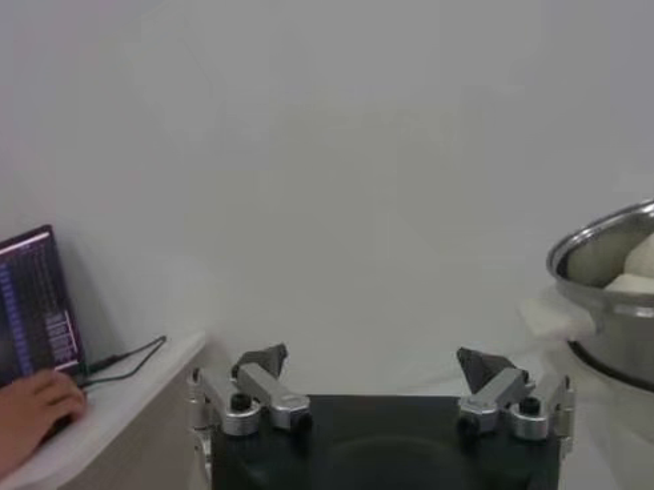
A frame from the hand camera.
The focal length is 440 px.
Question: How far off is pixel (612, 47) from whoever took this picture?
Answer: about 0.584 metres

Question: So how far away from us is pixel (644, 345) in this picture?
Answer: about 0.289 metres

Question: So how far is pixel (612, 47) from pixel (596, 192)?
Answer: about 0.203 metres

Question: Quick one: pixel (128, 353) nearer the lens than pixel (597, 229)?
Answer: no

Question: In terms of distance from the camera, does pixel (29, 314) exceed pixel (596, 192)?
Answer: yes

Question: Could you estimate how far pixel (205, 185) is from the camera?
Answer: about 0.699 metres

